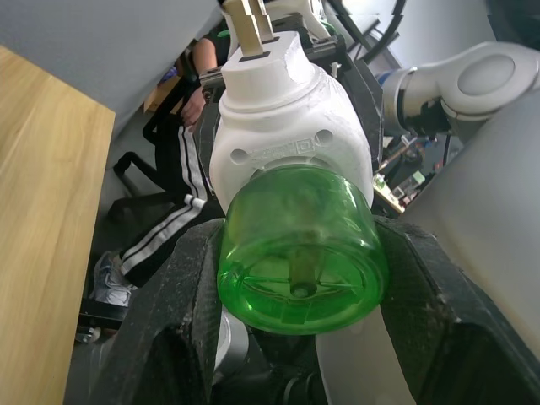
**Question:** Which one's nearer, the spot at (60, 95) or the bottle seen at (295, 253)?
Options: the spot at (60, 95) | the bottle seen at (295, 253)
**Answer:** the bottle seen at (295, 253)

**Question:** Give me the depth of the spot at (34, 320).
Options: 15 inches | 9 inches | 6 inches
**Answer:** 9 inches

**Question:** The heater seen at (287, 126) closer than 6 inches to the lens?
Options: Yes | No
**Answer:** Yes

